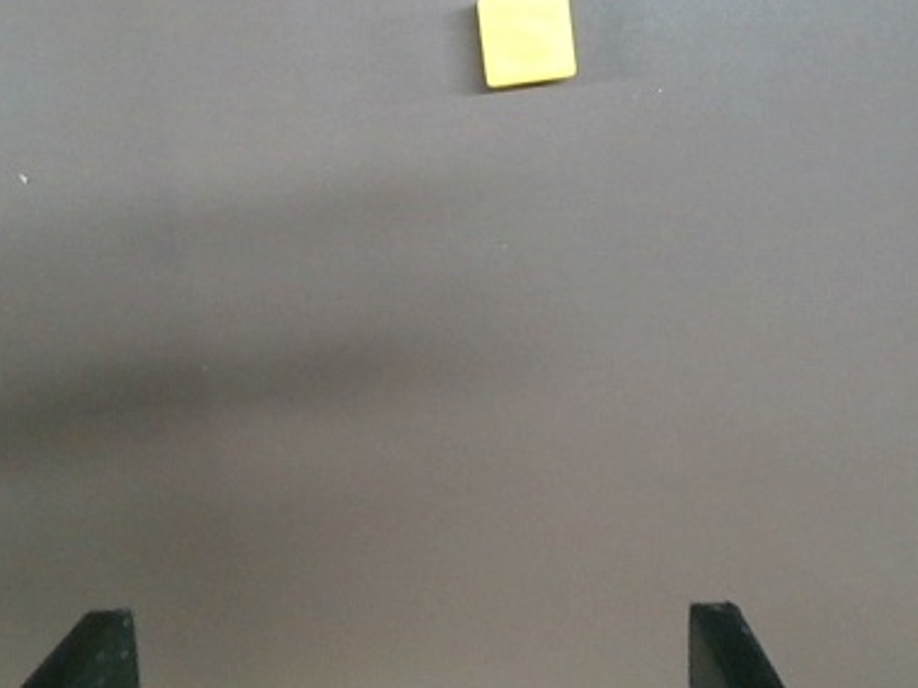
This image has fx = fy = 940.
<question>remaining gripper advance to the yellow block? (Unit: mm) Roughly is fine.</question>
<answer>383 mm.</answer>
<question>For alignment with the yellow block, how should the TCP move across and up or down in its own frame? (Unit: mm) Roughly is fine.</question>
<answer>Right by 43 mm, up by 161 mm.</answer>
